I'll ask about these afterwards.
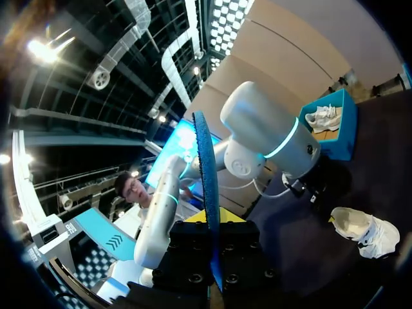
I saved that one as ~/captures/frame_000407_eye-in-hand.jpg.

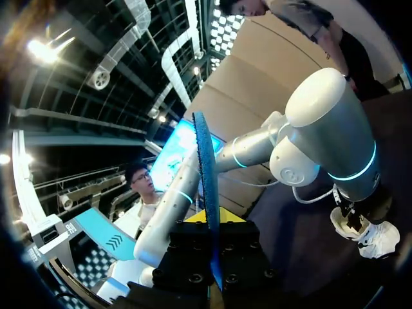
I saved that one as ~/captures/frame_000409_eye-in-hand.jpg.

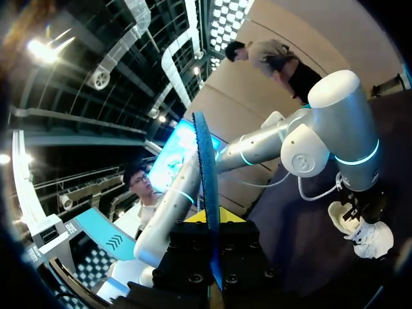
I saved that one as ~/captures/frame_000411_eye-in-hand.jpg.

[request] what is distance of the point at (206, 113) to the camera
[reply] Approximately 201 cm
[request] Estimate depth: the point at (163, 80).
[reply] Approximately 541 cm
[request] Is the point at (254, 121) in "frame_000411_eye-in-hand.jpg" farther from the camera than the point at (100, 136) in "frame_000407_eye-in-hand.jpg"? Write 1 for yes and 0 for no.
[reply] 0
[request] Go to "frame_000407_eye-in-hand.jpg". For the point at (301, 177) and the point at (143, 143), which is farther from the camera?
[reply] The point at (143, 143)
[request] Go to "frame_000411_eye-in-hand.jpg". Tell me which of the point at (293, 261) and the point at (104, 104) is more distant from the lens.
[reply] The point at (104, 104)
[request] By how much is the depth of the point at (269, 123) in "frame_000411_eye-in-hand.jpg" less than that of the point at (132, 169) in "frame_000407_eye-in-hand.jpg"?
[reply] 448 cm
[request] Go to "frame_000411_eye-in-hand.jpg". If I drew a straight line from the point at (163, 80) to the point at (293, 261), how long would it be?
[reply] Approximately 710 cm
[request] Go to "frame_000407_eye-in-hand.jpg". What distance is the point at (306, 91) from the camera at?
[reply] Approximately 178 cm
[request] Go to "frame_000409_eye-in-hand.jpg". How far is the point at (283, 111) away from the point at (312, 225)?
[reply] Approximately 205 cm
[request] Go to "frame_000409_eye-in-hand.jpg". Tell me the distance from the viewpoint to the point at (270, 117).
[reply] Approximately 176 cm
